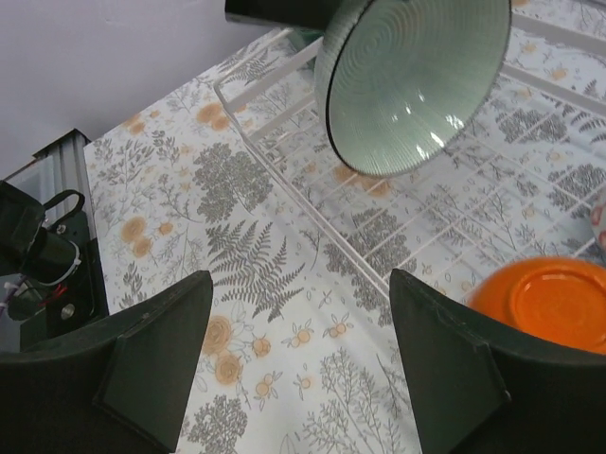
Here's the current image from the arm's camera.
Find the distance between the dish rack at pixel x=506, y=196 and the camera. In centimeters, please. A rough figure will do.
Estimated at 36cm.
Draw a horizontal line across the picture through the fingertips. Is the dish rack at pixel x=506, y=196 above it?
Yes.
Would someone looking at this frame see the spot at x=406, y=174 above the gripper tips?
Yes.
